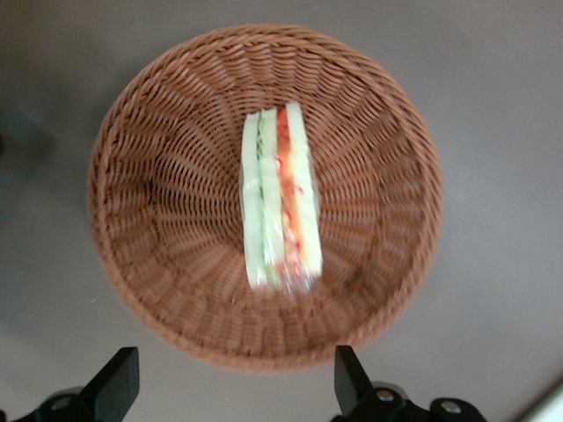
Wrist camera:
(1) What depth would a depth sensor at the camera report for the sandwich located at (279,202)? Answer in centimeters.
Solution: About 24.6 cm
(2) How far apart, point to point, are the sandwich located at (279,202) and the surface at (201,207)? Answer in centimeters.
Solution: About 10.8 cm
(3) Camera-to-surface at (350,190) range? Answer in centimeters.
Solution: About 31.7 cm
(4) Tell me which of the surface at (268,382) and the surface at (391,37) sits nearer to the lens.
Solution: The surface at (391,37)
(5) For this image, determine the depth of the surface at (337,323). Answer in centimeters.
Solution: About 31.6 cm
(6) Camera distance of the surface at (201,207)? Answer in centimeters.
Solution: About 32.3 cm
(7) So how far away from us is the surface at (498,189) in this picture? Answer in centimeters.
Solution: About 33.1 cm
